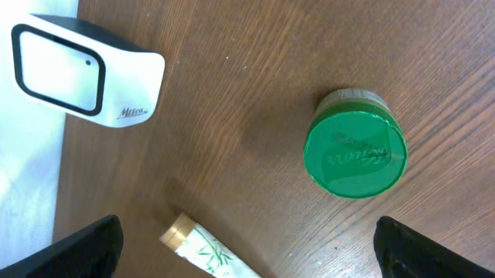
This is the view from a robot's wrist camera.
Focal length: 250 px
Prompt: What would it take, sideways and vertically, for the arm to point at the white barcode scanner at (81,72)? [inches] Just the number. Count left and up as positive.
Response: [6.4, 1.1]

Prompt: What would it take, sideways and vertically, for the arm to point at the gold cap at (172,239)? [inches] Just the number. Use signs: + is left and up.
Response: [3.8, -7.2]

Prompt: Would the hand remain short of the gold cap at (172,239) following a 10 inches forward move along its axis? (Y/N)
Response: N

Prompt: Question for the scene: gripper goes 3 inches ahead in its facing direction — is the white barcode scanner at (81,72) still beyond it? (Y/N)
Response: Y

